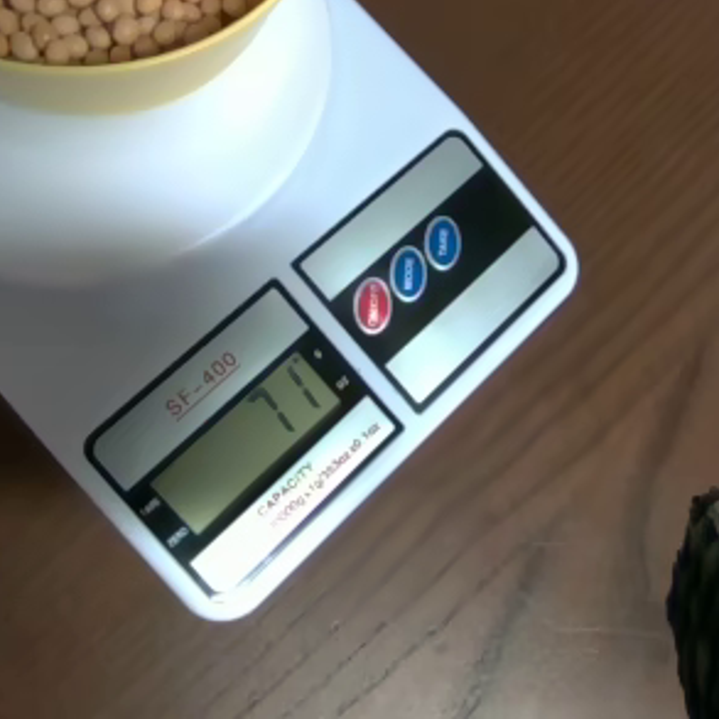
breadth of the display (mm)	18
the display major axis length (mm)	52
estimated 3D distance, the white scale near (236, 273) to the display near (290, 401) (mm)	38
